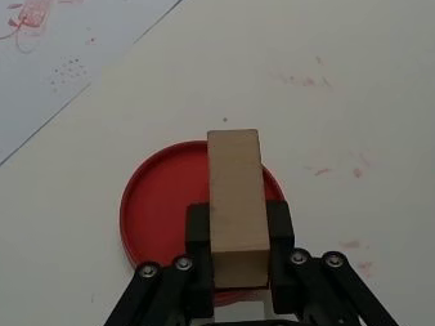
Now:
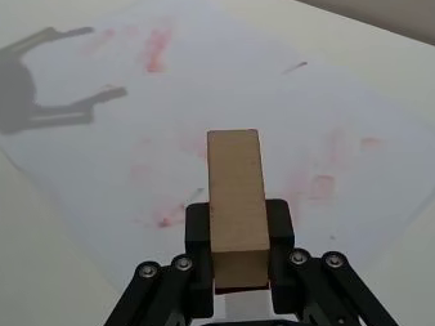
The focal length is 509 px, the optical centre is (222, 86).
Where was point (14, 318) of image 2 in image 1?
out of view
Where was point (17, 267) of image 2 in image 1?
out of view
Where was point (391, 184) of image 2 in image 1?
out of view
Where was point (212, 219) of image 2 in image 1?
on the gripper
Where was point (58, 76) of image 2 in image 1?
out of view
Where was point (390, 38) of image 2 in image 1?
out of view
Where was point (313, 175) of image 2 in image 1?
out of view
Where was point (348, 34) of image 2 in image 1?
out of view
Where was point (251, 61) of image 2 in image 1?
out of view
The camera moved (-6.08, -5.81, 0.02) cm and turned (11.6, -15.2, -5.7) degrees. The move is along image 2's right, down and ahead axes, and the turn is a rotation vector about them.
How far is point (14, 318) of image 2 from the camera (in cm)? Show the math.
Match in image 1: out of view, so can't triangulate
Depth by eye ~ 24.6 cm
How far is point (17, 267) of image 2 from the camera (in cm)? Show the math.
Match in image 1: out of view, so can't triangulate
Depth by eye ~ 26.6 cm
